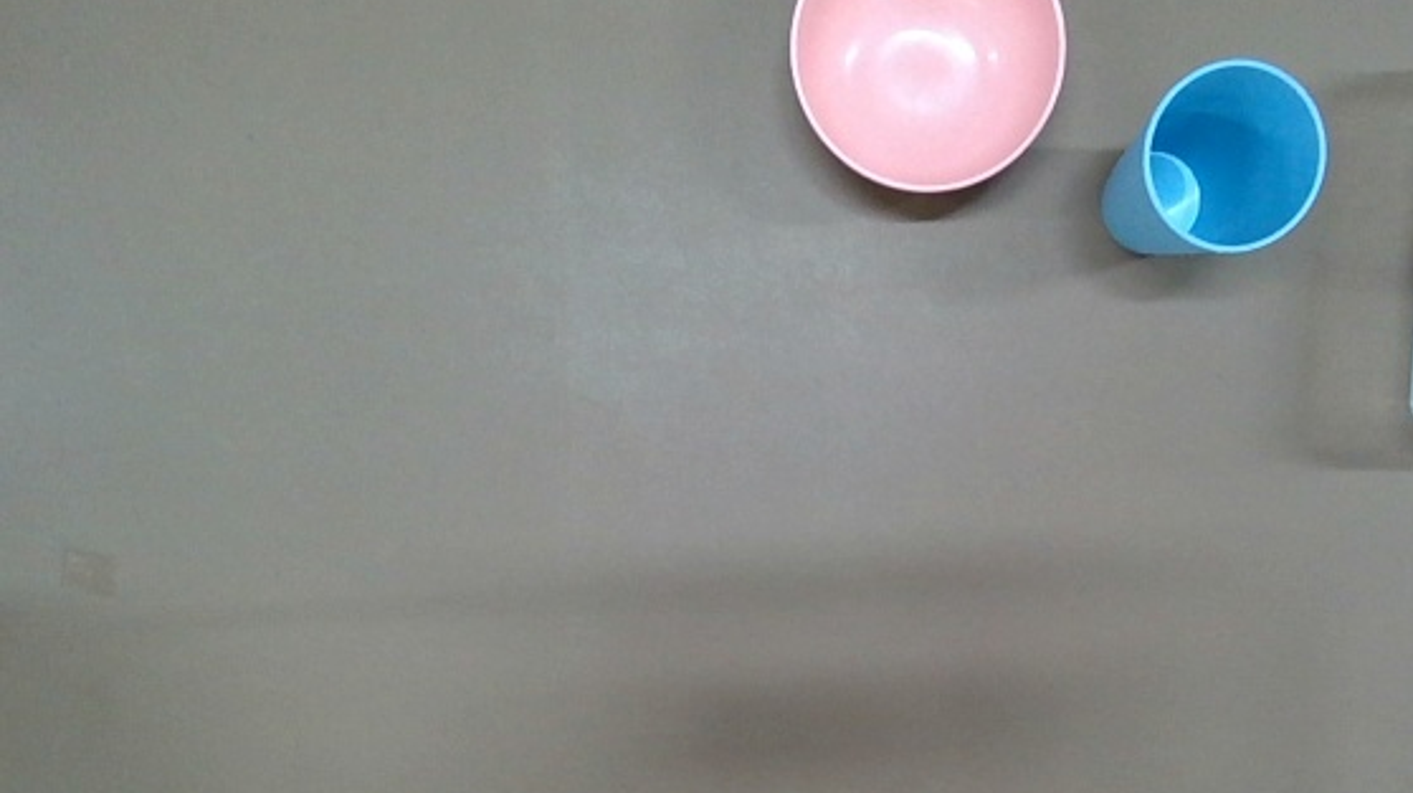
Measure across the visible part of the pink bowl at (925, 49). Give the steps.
Physical size ≈ 13.5 cm
Edges: (791, 58), (1064, 58)
Size in the image = 1064 − 791 = 273 px
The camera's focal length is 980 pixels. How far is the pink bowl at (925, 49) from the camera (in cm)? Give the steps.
Distance from the camera = focal length × physical size ÷ size in the image = 980 × 13.5 ÷ 273 = 48.5 cm
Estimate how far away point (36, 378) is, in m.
0.541
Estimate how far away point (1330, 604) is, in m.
0.575
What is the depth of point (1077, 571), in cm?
56.9
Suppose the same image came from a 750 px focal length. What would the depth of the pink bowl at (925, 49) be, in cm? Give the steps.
Distance from the camera = focal length × physical size ÷ size in the image = 750 × 13.5 ÷ 273 = 37.1 cm
